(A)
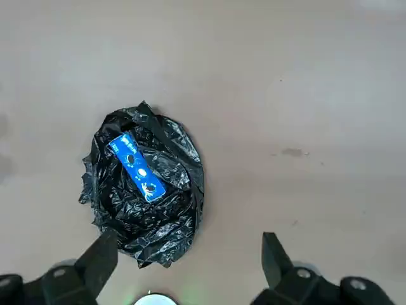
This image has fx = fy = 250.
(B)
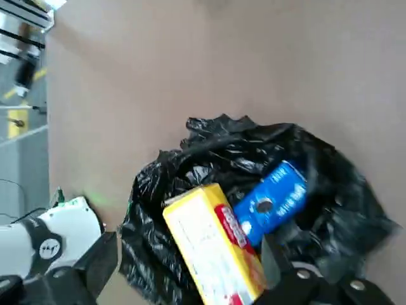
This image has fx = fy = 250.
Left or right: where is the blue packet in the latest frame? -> right
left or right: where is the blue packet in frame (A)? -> left
